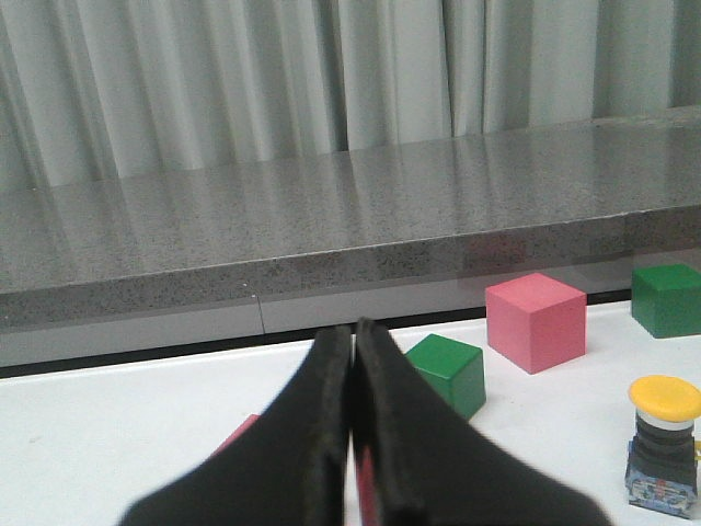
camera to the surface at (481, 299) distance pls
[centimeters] Close to 56.4 centimeters.
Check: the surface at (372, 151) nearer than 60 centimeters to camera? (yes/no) No.
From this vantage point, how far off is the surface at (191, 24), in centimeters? 108.6 centimeters, roughly.
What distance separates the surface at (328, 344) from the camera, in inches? About 4.4 inches from the camera.
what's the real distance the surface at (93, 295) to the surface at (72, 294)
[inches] Looks like 0.8 inches.
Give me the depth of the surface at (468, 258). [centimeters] It's roughly 54.3 centimeters from the lens.
